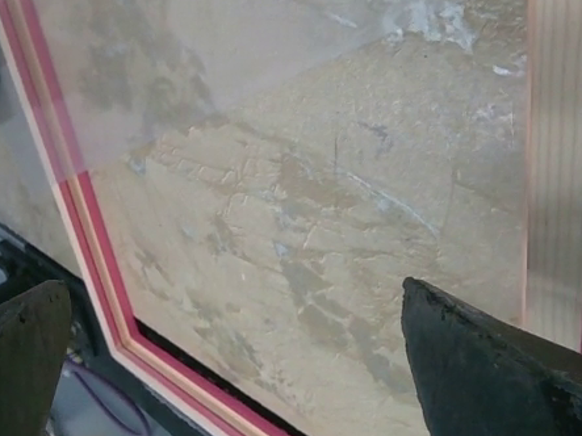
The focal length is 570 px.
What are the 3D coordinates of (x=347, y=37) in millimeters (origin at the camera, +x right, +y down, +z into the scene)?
(18, -58, 183)

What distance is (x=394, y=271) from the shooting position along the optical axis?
0.710ft

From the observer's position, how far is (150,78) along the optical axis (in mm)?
270

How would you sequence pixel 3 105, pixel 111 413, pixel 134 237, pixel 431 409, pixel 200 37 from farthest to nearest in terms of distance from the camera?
pixel 111 413
pixel 3 105
pixel 134 237
pixel 200 37
pixel 431 409

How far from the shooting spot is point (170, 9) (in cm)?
23.8

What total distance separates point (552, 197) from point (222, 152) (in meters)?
0.145

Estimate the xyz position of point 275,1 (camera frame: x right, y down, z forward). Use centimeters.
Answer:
(-0.6, -7.5, 19.6)

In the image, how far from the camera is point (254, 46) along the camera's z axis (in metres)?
0.213

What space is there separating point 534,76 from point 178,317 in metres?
0.287

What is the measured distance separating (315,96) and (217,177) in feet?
0.273

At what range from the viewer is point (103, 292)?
0.419 m

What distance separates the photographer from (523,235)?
168 mm

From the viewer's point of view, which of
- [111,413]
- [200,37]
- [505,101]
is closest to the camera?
[505,101]

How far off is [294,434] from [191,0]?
0.240m

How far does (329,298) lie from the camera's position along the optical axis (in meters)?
0.251

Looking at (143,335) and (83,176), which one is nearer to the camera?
(83,176)

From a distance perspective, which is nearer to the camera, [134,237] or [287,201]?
[287,201]

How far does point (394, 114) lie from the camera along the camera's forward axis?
0.604 ft

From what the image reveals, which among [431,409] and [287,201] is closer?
[431,409]

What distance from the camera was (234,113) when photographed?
23.9 centimetres

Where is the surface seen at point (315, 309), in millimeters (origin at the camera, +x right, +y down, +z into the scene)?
(11, 41, 262)

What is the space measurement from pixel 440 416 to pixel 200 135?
0.585 feet

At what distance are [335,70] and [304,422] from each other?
0.668 feet
